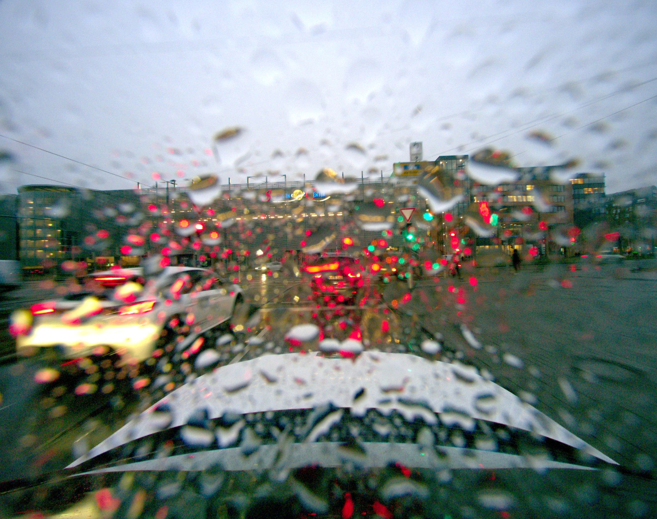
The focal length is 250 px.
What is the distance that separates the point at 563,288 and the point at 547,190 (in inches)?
3442

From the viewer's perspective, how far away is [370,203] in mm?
12539

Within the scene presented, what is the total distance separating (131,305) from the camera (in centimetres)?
332

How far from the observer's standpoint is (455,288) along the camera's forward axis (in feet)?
34.9

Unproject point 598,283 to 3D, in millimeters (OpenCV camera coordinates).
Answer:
(10523, 1013, 9752)

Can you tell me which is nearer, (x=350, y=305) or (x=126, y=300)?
(x=126, y=300)

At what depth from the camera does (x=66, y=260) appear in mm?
71066

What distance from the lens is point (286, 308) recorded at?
7944 mm

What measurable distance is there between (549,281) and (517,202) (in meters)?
76.4

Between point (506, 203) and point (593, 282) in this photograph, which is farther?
point (506, 203)

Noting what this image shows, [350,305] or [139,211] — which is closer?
[350,305]

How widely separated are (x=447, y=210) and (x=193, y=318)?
1141cm

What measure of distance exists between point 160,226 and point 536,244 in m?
109

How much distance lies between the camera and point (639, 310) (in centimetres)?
532

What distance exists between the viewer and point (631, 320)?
15.4ft

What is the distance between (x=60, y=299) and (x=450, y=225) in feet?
41.9

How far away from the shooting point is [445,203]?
38.7 ft

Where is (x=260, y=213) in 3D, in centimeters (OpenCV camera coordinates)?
(-2007, -1204, 6770)

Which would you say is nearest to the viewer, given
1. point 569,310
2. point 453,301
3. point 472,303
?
point 569,310

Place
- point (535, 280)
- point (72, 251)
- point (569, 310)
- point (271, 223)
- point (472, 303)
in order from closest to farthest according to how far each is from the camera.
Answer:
point (569, 310), point (472, 303), point (535, 280), point (72, 251), point (271, 223)

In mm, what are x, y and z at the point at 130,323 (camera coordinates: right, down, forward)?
(-2696, 865, 3269)

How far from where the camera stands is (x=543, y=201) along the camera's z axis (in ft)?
239

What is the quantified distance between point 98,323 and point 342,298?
5.88 meters
